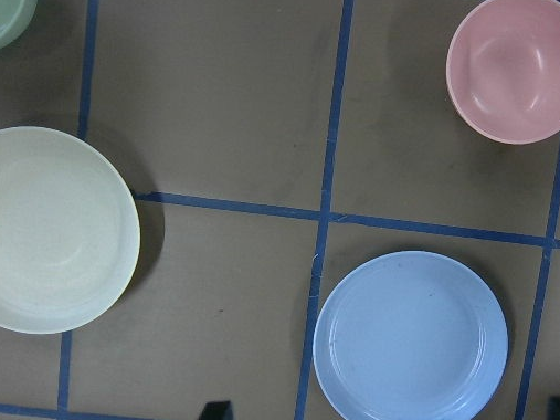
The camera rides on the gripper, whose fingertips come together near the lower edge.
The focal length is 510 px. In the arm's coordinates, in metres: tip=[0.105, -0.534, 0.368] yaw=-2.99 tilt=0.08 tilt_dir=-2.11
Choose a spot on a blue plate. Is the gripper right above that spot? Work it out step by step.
Blue plate: pixel (411, 346)
Going straight down, the gripper lands at: (343, 265)
Offset right in the image ≈ 0.070 m
Offset up in the image ≈ -0.088 m
Image right, in the arm's axes = (cos(yaw), sin(yaw)) = (cos(-2.99), sin(-2.99)) = (-0.989, -0.151)
Image up, in the arm's axes = (-sin(yaw), cos(yaw)) = (0.151, -0.989)
Move = offset right × image right + offset up × image up = 0.070 × (-0.989, -0.151) + (-0.088) × (0.151, -0.989) = (-0.083, 0.076) m
Target = tip + move = (0.105, -0.534) + (-0.083, 0.076) = (0.022, -0.458) m
Length of the move = √((-0.083)² + 0.076²) = 0.113 m
Lined up (within 0.02 m)? 0.113 ≥ 0.02, so no
